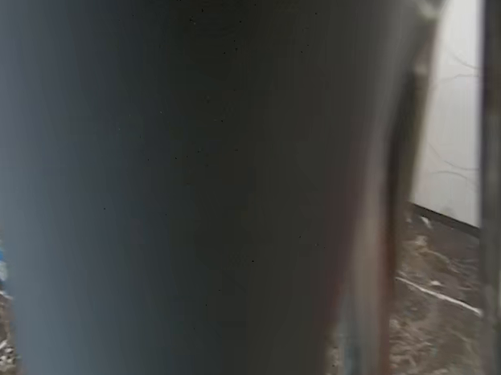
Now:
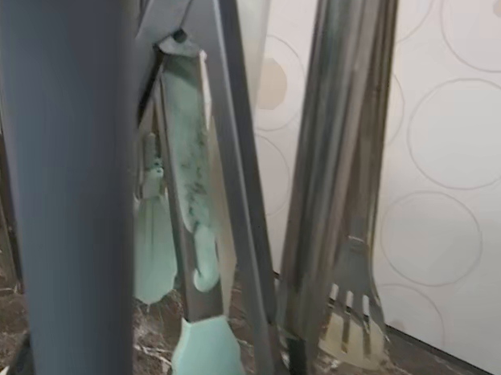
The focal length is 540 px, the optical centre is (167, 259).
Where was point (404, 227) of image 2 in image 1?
[443, 114]
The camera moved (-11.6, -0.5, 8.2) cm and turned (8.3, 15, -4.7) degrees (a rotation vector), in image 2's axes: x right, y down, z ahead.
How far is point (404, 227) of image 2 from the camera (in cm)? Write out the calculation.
Match in image 1: (443, 114)
Lens distortion: small, but non-square pixels can throw off triangulation
Depth by eye ≈ 60.4 cm
